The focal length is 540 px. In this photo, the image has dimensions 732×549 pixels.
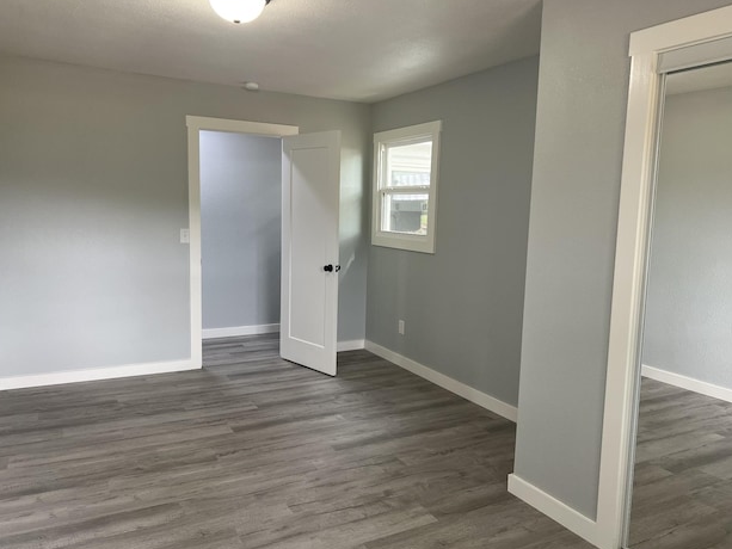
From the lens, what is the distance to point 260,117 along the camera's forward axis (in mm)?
4765

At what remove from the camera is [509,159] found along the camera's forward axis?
3.66m

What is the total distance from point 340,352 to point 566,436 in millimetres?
3150

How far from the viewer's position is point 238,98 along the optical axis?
4650mm

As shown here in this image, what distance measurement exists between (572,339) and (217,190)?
14.3 ft

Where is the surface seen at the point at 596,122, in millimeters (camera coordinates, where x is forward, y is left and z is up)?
(2246, -954, 630)

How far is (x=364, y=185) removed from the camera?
5.33 m

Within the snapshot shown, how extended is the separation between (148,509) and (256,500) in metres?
0.49

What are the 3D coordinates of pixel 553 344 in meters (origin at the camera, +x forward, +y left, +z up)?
(2.50, -0.86, -0.32)

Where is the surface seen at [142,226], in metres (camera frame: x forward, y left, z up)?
(4.38, 1.79, 0.39)

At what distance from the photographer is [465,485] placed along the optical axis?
9.32 feet

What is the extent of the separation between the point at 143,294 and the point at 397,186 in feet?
7.74

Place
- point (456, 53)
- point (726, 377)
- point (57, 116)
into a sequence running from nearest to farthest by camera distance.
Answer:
point (726, 377) → point (456, 53) → point (57, 116)

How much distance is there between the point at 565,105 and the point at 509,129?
1.29 meters

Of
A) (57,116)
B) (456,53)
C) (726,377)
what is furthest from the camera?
(57,116)

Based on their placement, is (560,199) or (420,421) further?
(420,421)

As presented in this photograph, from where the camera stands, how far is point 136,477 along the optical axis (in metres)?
2.85

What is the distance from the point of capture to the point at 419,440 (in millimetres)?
3381

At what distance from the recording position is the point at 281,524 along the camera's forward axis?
2467 mm

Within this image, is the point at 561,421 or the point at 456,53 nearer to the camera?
the point at 561,421

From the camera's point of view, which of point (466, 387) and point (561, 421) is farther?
point (466, 387)

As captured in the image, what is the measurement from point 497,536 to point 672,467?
31.7 inches

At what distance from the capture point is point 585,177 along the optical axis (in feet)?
7.57
